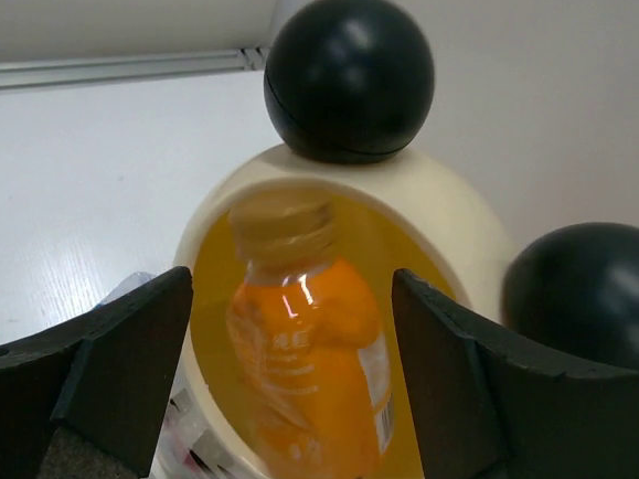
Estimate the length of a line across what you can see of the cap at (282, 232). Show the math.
Real size ~ 3.2 cm
Opposite edges: (276, 189), (287, 262)
Size in pixels = sqrt((287 - 276)**2 + (262 - 189)**2) = 74 px
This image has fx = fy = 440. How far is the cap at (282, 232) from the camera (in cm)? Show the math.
Distance from the camera = focal length * real size / size in pixels = 440 * 3.2 / 74 = 19.0 cm
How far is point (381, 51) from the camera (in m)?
0.163
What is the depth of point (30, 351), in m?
0.077
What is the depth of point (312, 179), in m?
0.181
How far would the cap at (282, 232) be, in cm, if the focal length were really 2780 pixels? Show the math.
Distance from the camera = focal length * real size / size in pixels = 2780 * 3.2 / 74 = 120.2 cm
